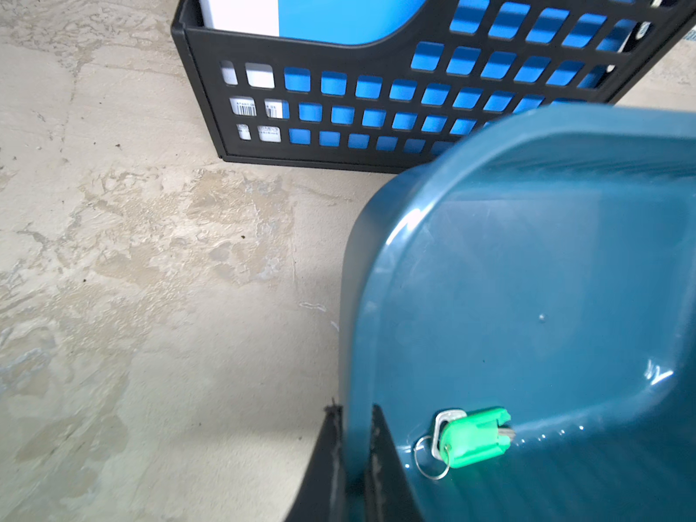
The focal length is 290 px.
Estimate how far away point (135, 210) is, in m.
0.195
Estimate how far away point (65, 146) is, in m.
0.206
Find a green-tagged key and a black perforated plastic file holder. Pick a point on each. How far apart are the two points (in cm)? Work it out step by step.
Green-tagged key: pixel (476, 438), depth ≈ 15.3 cm
Black perforated plastic file holder: pixel (496, 75), depth ≈ 16.6 cm
Difference across the image ≈ 18.6 cm
Depth difference = 16.6 - 15.3 = 1.3 cm
Straight-line distance = sqrt(difference across the image^2 + depth difference^2) = sqrt(18.6^2 + 1.3^2) = 18.6 cm
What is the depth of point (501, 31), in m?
0.146
